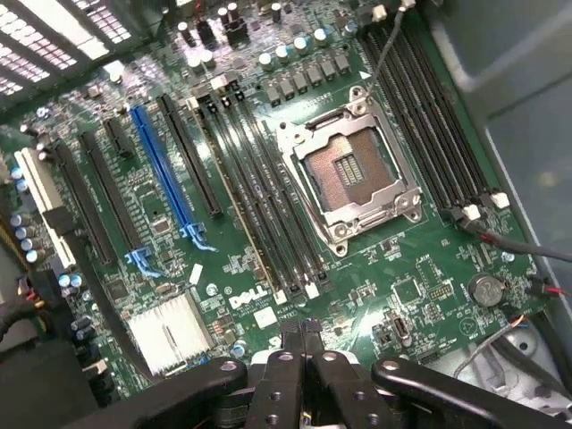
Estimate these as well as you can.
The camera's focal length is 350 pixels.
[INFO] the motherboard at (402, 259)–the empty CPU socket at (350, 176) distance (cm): 6.7
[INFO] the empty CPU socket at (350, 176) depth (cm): 24.0
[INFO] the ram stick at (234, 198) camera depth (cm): 24.3
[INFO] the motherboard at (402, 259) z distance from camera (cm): 24.1
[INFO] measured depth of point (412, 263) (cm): 24.1
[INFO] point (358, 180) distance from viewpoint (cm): 24.0
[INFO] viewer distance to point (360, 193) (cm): 23.9
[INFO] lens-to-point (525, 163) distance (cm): 21.1
